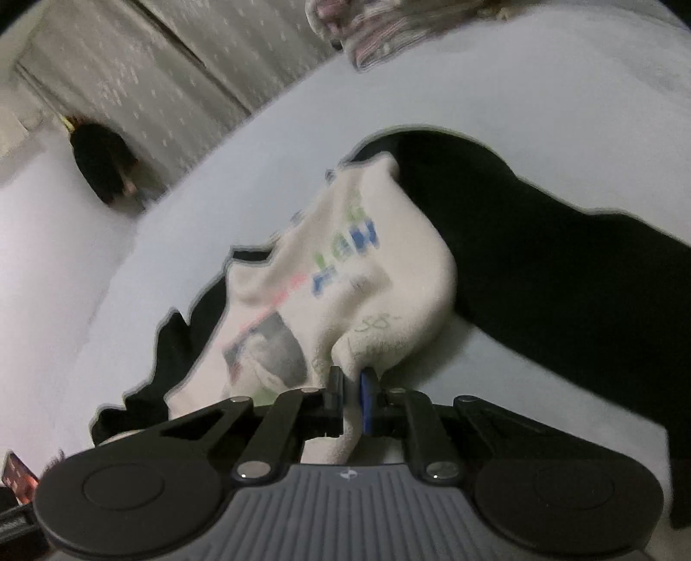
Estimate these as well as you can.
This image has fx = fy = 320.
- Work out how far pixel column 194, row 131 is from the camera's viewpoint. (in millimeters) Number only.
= 2051
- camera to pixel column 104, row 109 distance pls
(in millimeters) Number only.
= 1692
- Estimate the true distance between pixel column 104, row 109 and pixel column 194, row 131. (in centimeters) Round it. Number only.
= 88
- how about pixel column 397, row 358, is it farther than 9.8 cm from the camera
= yes
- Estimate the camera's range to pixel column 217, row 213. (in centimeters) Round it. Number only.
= 59
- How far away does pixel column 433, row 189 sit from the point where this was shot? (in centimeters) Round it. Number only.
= 22
